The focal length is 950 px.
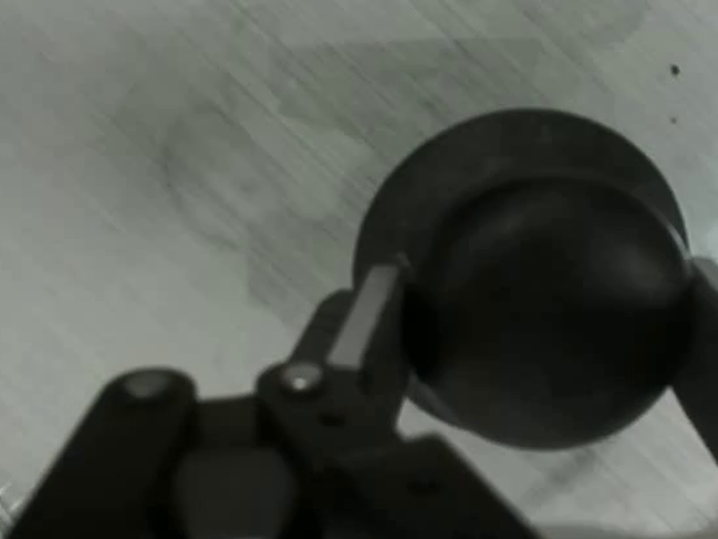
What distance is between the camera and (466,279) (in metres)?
0.156

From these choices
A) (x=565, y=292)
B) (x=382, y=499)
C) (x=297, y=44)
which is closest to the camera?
(x=382, y=499)

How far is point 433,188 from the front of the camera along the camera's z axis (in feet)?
0.556

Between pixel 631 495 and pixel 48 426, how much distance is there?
0.569 feet

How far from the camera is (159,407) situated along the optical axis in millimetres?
116

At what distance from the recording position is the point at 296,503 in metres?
0.117

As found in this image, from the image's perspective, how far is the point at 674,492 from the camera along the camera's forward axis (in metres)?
0.286

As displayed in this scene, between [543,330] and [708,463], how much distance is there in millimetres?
153

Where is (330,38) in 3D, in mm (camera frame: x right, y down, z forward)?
(-8, -65, 264)

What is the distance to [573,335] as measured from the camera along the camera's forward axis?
156mm

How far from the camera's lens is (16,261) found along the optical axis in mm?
277

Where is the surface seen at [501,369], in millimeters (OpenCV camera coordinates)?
(24, 16, 159)

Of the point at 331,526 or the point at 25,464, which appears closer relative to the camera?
the point at 331,526

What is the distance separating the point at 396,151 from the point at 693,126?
3.31 inches

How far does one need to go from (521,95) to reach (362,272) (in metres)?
0.112

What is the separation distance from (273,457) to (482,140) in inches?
3.18

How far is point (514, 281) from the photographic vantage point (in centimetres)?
15.5

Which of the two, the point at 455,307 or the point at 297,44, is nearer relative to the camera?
the point at 455,307

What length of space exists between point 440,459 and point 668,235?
0.075m

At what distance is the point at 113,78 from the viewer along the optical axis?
0.268m

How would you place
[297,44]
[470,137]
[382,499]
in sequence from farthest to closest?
[297,44] → [470,137] → [382,499]

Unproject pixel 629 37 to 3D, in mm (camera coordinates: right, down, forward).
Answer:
(76, -65, 264)

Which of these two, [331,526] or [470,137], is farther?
[470,137]
